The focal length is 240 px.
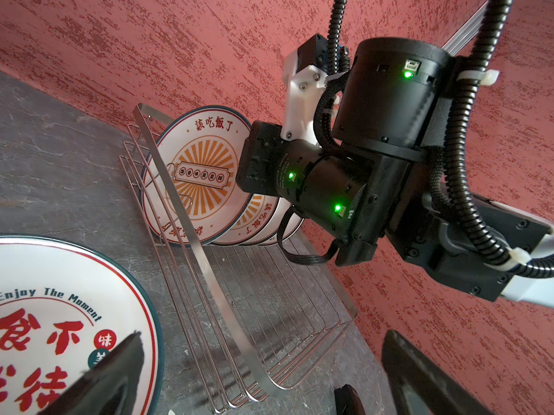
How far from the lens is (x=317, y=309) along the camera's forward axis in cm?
58.4

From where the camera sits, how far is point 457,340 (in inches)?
25.35

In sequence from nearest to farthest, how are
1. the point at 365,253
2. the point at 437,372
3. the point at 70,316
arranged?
the point at 437,372 → the point at 365,253 → the point at 70,316

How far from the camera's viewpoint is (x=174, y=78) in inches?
19.05

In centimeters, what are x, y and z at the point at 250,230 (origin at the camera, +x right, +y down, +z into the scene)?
(-4.4, 3.5, 39.5)

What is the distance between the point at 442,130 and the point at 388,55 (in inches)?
2.07

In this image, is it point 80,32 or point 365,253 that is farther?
point 80,32

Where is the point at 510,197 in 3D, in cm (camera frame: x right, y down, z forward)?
(59.1, -2.4, 65.3)

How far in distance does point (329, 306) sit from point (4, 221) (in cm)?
63.8

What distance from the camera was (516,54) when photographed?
0.72 m

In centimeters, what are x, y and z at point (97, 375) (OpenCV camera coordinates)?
(-5.4, 4.7, 6.9)

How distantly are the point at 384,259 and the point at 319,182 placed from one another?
0.69 metres

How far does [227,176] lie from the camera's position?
336 millimetres

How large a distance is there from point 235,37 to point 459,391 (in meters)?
0.57

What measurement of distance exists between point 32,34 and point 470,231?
59.3 cm

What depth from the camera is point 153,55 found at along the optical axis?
44.1cm

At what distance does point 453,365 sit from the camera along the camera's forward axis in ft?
2.09

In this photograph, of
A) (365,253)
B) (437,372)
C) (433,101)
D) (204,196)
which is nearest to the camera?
(437,372)

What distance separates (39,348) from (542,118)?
40.43 inches

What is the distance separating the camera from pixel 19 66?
0.37m

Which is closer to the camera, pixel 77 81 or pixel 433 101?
pixel 433 101

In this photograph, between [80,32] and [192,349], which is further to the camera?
[80,32]

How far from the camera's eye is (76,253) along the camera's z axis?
0.23m
